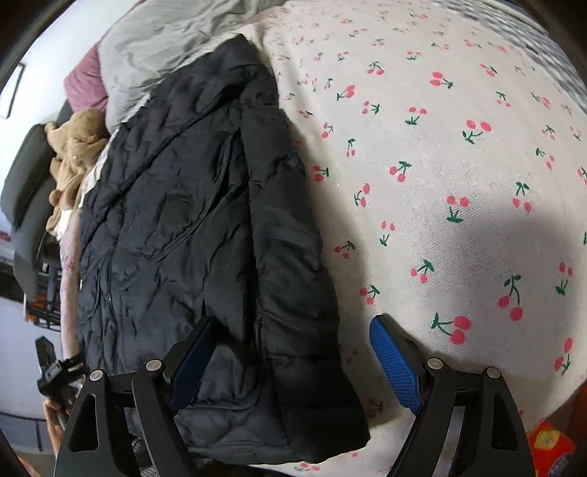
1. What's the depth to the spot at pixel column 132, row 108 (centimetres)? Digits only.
49.7
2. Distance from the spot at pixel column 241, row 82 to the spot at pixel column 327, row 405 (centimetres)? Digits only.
29.7
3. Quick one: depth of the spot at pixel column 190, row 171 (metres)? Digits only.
0.182
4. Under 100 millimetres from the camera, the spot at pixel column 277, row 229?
Nope.
